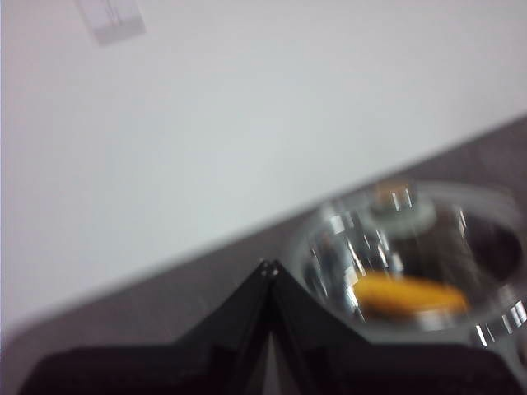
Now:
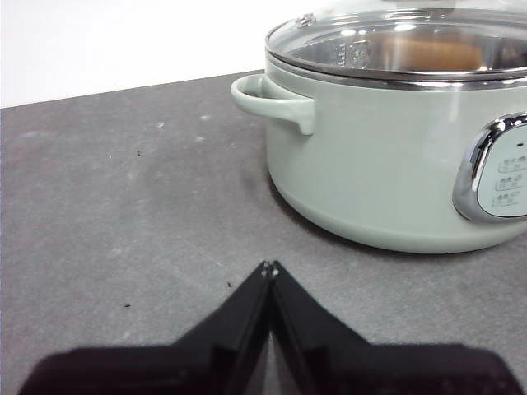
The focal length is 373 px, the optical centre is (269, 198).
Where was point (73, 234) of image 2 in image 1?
out of view
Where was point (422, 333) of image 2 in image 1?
out of view
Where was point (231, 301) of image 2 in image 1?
on the gripper
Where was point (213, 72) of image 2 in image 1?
[235, 231]
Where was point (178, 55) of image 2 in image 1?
[204, 227]
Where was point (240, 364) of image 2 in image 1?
on the gripper
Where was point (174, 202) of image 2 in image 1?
out of view
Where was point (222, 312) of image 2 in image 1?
on the gripper
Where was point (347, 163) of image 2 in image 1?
hidden
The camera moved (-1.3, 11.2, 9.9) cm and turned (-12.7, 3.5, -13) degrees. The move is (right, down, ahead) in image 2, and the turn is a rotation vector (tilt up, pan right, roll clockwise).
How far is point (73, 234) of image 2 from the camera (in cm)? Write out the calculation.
Match in image 1: out of view, so can't triangulate
Depth by eye ≈ 33.9 cm
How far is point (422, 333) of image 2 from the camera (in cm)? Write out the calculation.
Match in image 1: out of view, so can't triangulate
Depth by eye ≈ 23.0 cm
